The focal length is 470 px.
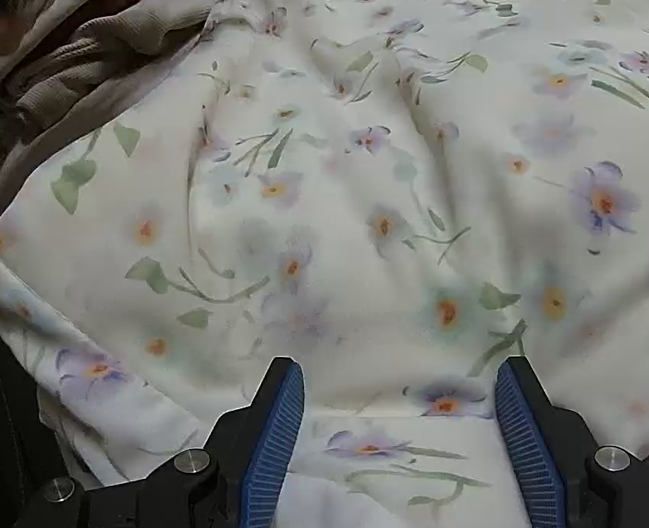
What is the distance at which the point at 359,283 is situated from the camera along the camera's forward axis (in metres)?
0.13

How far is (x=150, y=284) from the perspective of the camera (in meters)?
0.14

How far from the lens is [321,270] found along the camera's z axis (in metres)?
0.13

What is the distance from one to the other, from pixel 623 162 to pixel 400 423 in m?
0.09

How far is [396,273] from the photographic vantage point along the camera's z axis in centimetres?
12.7

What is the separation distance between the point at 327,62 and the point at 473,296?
14.5 cm

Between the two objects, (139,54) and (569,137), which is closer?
(569,137)

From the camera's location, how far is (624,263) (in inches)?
3.98

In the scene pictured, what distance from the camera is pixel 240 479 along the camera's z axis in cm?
7.7

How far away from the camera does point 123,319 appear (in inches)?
5.34

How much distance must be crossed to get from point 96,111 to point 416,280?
258 mm

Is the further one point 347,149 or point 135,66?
point 135,66

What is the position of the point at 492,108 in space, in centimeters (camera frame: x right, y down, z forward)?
(5.3, -5.1, 14.0)

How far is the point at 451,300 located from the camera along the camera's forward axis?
0.12 m

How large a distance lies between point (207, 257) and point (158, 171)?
1.59 inches

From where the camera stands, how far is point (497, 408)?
102 mm

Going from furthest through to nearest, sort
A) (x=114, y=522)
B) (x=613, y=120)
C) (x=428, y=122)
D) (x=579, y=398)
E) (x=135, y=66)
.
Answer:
1. (x=135, y=66)
2. (x=428, y=122)
3. (x=613, y=120)
4. (x=579, y=398)
5. (x=114, y=522)

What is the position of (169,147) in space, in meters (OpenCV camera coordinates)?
(-0.059, -0.042, 0.166)

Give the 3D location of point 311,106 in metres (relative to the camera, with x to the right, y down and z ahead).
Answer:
(-0.007, -0.065, 0.190)

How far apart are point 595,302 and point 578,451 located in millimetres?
44

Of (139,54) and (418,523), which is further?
(139,54)

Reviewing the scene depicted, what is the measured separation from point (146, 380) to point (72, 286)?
0.04 metres

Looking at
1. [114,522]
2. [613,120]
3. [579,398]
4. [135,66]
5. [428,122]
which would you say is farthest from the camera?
[135,66]
